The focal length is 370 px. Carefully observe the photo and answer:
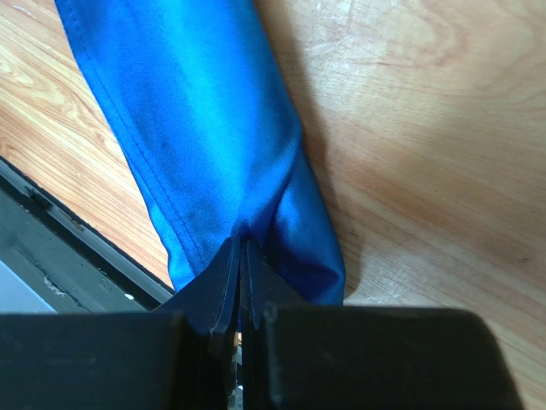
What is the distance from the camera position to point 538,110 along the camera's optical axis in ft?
0.283

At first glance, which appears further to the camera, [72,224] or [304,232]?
[72,224]

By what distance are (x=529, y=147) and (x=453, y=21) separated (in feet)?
0.112

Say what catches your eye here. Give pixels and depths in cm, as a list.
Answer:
- napkin (206, 128): 13.3 cm

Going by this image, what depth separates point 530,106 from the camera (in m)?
0.087

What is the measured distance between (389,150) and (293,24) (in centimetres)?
4.5

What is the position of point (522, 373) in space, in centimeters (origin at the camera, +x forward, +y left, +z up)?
(12.1, -7.8, -5.3)

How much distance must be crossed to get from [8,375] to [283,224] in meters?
0.104

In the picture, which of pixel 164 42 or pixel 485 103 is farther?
pixel 164 42

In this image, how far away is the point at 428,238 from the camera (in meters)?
0.115

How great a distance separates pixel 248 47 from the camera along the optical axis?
11.0 cm

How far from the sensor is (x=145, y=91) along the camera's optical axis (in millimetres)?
139

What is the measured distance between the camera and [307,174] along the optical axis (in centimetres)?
12.2

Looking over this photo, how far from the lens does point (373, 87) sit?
10.1 cm

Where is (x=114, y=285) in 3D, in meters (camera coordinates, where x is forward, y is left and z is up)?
(0.246, 0.110, -0.056)

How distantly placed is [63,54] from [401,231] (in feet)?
0.530

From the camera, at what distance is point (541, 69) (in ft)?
0.271

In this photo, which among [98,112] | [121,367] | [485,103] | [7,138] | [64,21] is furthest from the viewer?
[7,138]
